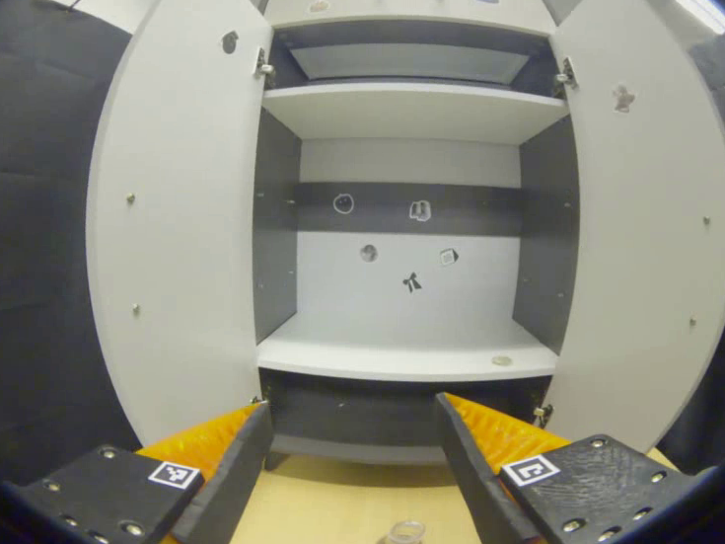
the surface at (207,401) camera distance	31.9 cm
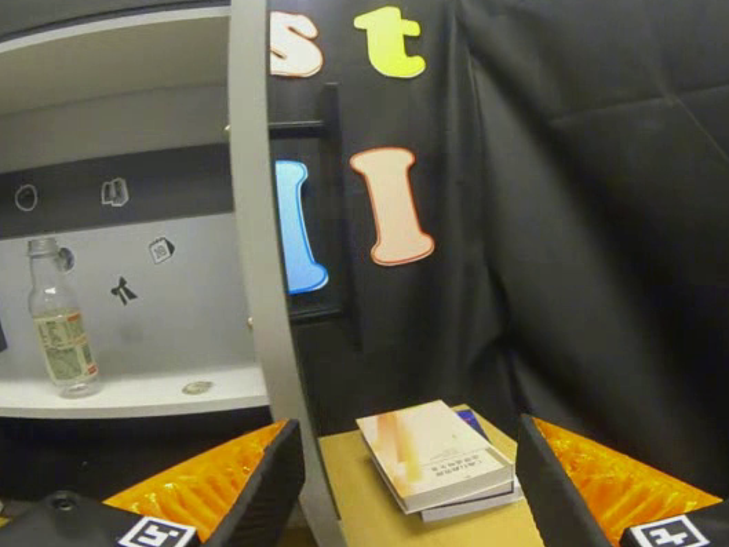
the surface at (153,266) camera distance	56.2 cm
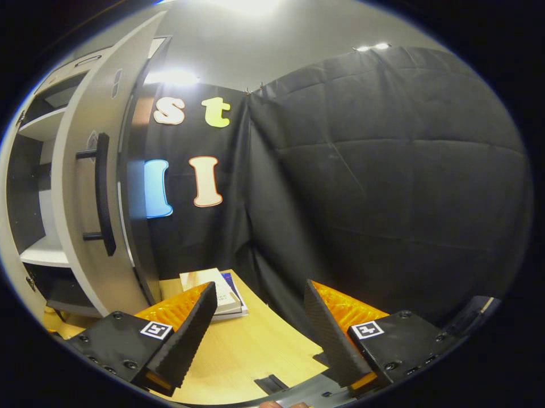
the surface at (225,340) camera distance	39.3 cm
